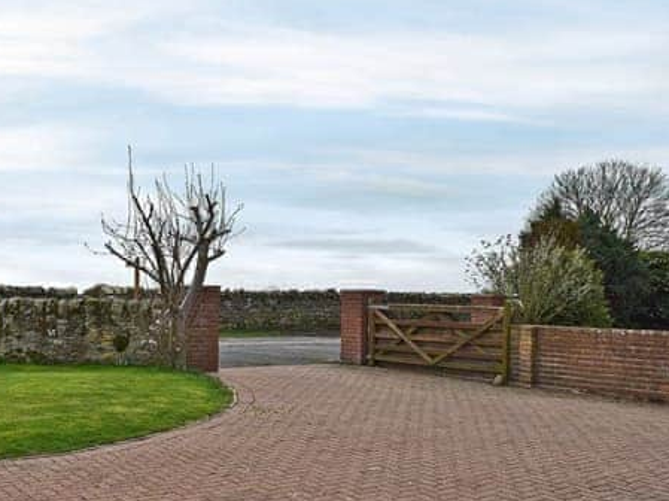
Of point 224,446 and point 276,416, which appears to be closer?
point 224,446

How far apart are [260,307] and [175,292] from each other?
48.4 ft

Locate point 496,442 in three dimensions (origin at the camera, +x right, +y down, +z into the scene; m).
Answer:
(1.78, 2.10, 9.71)

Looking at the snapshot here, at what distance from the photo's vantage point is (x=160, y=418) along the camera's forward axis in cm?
1038

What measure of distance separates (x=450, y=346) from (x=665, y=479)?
9409 millimetres

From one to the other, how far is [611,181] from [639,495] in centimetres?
3865

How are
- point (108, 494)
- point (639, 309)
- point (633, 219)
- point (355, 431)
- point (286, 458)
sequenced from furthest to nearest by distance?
point (633, 219) > point (639, 309) > point (355, 431) > point (286, 458) > point (108, 494)

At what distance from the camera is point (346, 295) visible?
19.6m

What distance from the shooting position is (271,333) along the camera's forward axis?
30614mm

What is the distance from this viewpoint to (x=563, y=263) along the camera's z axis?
17707 mm

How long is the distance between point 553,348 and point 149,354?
24.0ft

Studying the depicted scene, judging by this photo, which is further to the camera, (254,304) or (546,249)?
(254,304)

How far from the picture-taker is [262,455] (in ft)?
28.1

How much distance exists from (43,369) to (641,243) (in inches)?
1326

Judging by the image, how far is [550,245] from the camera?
60.3 feet

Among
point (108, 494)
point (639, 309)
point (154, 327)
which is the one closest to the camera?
point (108, 494)

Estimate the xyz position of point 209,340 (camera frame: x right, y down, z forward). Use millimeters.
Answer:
(-2344, 1691, 16668)

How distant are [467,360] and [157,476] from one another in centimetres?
1026

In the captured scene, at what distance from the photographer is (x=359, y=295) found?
766 inches

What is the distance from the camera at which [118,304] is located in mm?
16568

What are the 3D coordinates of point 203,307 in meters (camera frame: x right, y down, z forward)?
(-2.45, 1.07, 16.62)

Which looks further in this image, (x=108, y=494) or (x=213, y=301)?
(x=213, y=301)

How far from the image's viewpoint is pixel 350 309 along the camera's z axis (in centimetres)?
1943
